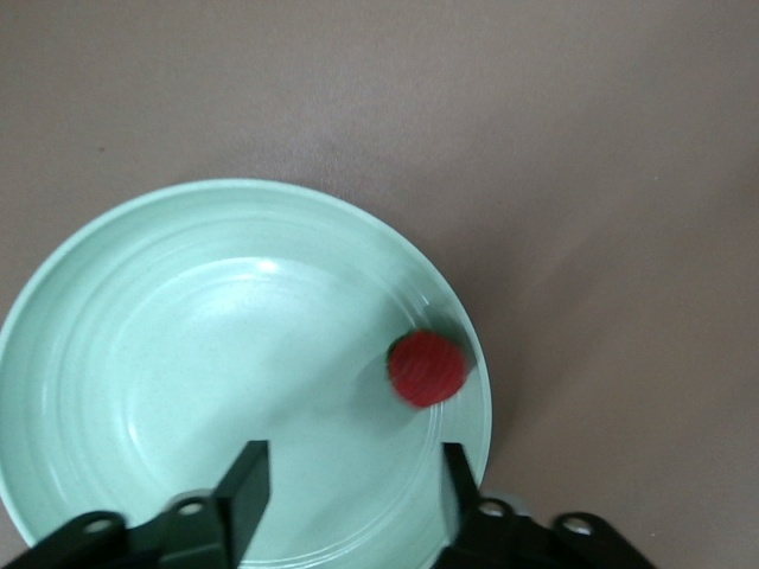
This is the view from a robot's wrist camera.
Query: Where is the mint-green plate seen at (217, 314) left-right relative to the gripper fingers, and how far in cm? Use a full sentence.
Result: With respect to the gripper tips, the lateral displacement of the mint-green plate is 6.0 centimetres to the left.
Query: Question for the scene: gripper goes 5.6 centimetres ahead in its facing direction — is the mint-green plate still beyond it?
Result: no
Query: tell me up or down in the wrist image to point at the mint-green plate
Use a full sentence.
Result: Judging by the wrist camera, the tool tip reaches alignment with the mint-green plate by moving up.
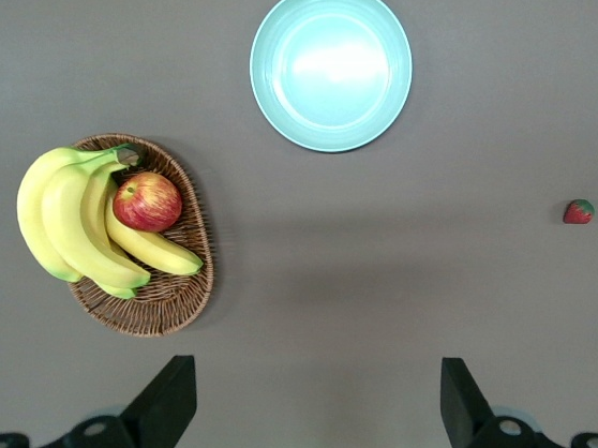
Query: Where is the apple left-right relative to the gripper fingers, and how far in cm? Use a full sentence.
Result: With respect to the gripper tips, the lateral displacement of the apple is 23.4 centimetres to the left.
Query: Question for the scene: gripper goes 50 centimetres ahead in its facing direction — is the apple still beyond it?
Result: no
Query: tell me up or down in the wrist image to point at the plate seen at (329, 56)
Use a full sentence.
Result: Judging by the wrist camera, the tool tip reaches alignment with the plate seen at (329, 56) by moving up.
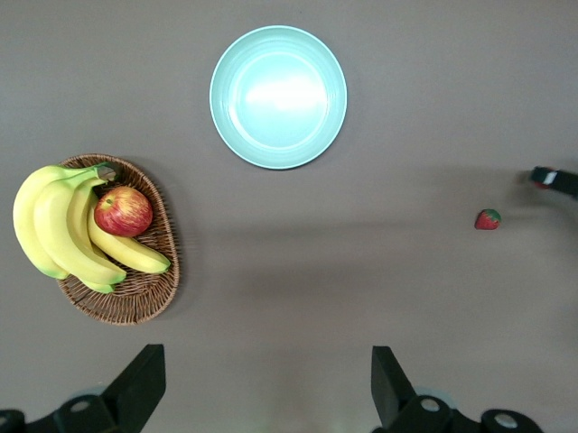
Query: Question for the scene: gripper goes 53 centimetres ahead in its facing direction — is the plate seen at (277, 96) still beyond it?
Result: no
Query: tell me up or down in the wrist image to point at the plate seen at (277, 96)
Use a full sentence.
Result: Judging by the wrist camera, the tool tip reaches alignment with the plate seen at (277, 96) by moving up.
